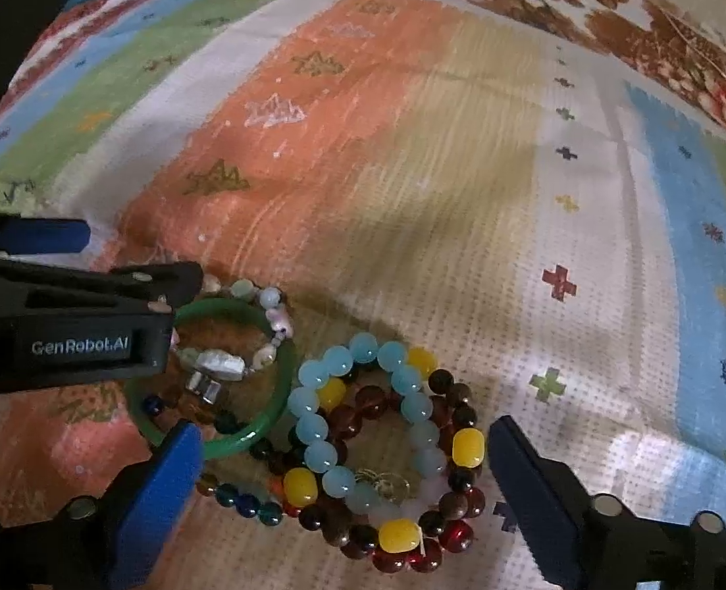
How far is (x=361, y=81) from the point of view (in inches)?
10.15

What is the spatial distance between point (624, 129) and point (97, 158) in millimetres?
399

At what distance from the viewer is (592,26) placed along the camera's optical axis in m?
0.384

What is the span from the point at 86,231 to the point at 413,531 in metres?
0.207

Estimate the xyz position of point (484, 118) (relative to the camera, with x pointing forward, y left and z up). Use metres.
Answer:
(0.247, -0.082, 0.119)

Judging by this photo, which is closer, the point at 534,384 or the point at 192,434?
the point at 192,434

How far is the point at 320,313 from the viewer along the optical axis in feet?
0.559

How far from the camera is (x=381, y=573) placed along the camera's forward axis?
12.1 centimetres

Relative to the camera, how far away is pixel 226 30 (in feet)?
0.968

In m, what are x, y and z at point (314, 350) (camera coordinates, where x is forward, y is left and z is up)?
(0.164, 0.020, -0.023)

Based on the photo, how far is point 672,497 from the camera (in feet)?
0.425

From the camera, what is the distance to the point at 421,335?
0.165m

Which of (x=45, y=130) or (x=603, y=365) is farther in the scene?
(x=45, y=130)

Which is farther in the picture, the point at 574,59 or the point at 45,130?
the point at 574,59

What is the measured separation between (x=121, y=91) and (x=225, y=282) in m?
0.217

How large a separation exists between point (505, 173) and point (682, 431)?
17.3 cm

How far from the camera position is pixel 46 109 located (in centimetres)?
24.8

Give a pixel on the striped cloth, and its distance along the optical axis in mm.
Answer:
(484,165), 222 mm
